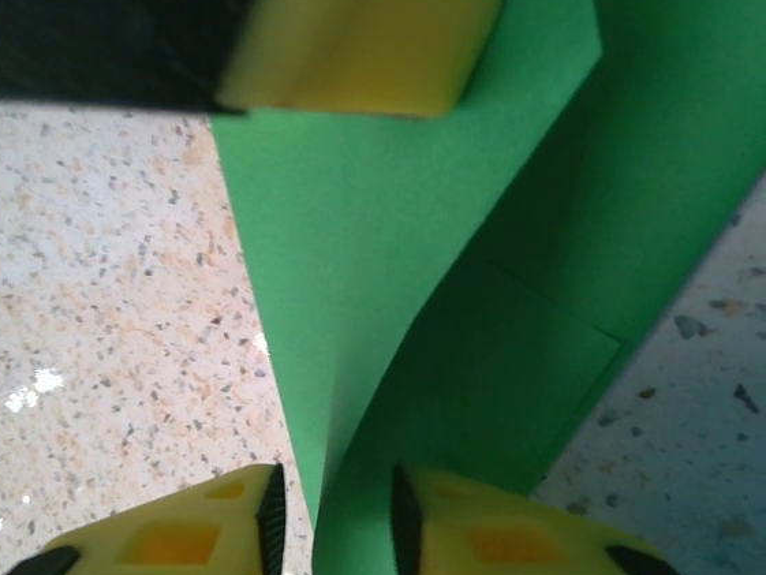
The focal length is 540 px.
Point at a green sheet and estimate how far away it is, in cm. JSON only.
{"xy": [631, 167], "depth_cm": 7.8}
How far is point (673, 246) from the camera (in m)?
0.077
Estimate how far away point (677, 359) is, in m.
0.079
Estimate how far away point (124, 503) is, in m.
0.154
